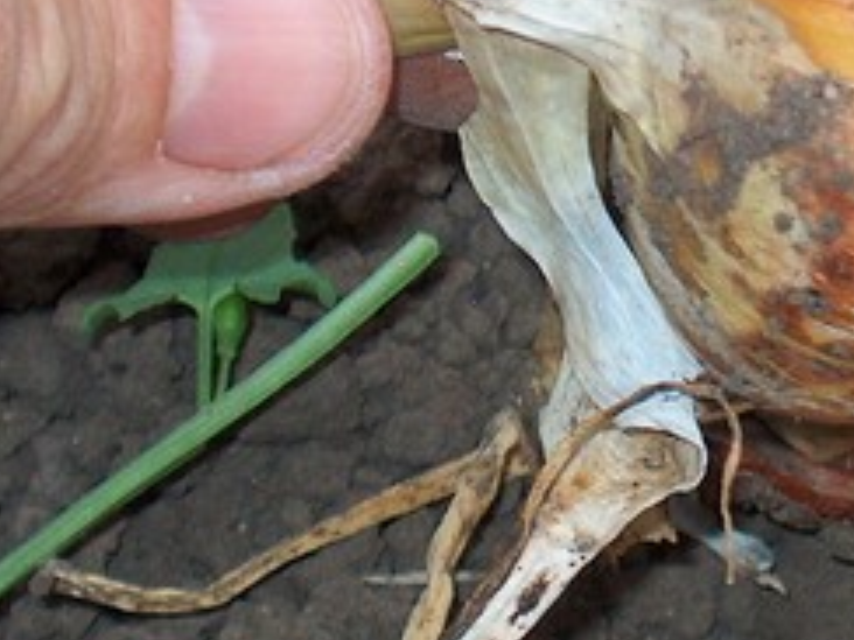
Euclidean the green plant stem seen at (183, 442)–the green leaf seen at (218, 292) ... 1.9 cm
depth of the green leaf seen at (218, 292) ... 39.2 cm
